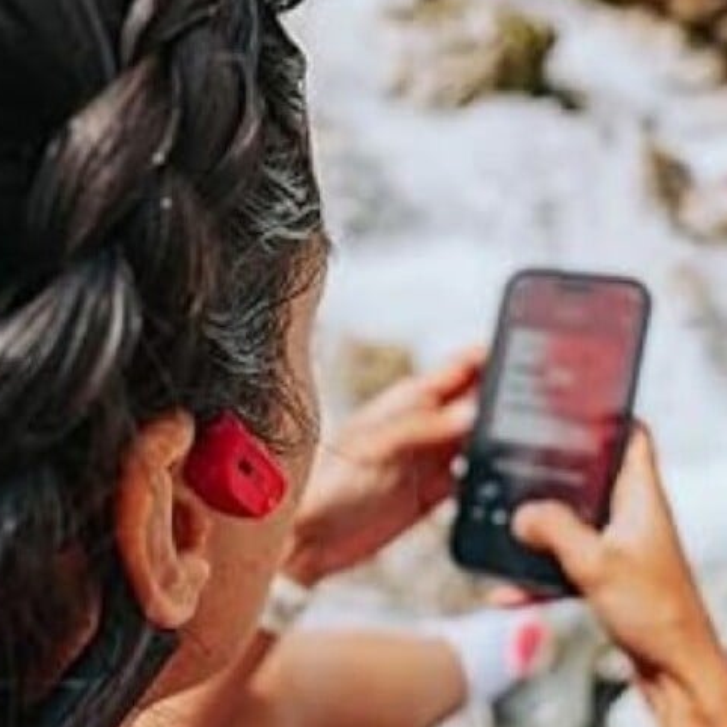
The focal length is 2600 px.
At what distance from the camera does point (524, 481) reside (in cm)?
173

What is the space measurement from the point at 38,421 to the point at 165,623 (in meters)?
0.14

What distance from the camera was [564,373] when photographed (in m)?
1.75

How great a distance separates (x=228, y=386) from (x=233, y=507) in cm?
5

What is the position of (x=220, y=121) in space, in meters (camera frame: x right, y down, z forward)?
(-0.05, -0.09, 0.93)

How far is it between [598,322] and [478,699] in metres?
0.37

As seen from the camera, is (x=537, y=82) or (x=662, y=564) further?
(x=537, y=82)

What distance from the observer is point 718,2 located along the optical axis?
3562 millimetres

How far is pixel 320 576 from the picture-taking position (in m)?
1.81

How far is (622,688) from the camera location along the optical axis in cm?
202

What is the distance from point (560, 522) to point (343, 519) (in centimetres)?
20

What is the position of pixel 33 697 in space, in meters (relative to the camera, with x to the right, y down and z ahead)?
(-0.12, 0.12, 0.95)

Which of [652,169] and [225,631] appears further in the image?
[652,169]

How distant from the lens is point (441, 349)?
2.68 m

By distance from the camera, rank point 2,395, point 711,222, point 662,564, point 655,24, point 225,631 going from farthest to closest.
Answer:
point 655,24, point 711,222, point 662,564, point 225,631, point 2,395

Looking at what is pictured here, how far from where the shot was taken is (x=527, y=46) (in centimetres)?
316

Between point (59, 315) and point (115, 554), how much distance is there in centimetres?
12

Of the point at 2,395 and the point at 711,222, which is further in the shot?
the point at 711,222

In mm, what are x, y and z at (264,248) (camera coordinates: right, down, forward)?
(-38, -45, 1007)

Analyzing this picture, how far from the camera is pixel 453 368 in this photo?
71.2 inches

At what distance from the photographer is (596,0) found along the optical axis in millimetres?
3588

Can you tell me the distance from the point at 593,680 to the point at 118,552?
1.13 metres

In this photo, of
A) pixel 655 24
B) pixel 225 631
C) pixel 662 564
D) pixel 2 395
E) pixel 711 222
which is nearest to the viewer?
pixel 2 395
